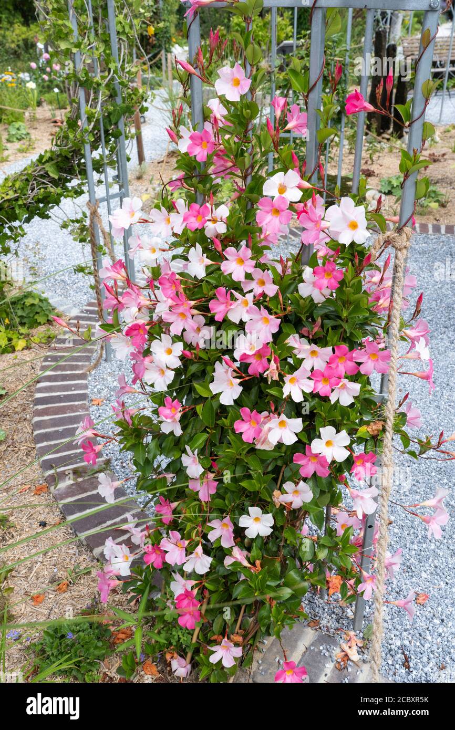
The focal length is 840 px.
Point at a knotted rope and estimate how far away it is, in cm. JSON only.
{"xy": [388, 432], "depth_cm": 152.3}
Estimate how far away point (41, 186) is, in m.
3.143
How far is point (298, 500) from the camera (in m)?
1.630
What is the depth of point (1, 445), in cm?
272.8
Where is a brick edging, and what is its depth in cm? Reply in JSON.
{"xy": [67, 455], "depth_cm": 263.4}
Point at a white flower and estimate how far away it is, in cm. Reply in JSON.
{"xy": [347, 222], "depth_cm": 150.9}
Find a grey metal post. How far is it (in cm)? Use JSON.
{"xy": [364, 94], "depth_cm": 169.6}
